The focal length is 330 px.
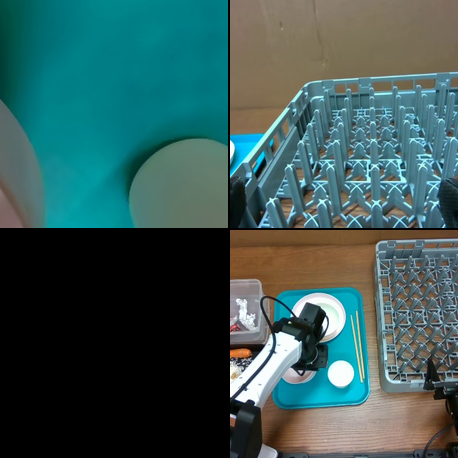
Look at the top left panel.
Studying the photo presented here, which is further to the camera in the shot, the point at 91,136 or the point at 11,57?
the point at 91,136

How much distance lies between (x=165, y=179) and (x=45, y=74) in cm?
6.5

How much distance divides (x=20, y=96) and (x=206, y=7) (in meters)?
0.08

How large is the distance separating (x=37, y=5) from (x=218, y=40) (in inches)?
3.05

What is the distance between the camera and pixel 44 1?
0.13 m

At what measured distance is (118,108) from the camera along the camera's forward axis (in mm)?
152

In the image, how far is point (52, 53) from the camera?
135mm

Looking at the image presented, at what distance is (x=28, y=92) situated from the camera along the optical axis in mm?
138

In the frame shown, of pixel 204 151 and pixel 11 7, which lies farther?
pixel 204 151

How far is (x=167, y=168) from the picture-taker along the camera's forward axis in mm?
147

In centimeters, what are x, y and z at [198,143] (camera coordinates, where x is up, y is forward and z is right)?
(-1.3, 16.0, 3.7)

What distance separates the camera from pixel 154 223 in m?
0.13

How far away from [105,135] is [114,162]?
16 mm

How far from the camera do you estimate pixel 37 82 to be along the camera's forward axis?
138mm

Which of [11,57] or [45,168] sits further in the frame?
[45,168]

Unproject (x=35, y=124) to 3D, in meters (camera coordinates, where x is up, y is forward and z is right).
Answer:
(-0.005, 0.144, -0.035)

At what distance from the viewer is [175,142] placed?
16.7 cm

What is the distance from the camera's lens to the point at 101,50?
0.14m

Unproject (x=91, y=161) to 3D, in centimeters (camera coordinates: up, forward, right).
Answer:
(-2.3, 15.9, -1.1)

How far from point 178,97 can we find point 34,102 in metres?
0.06
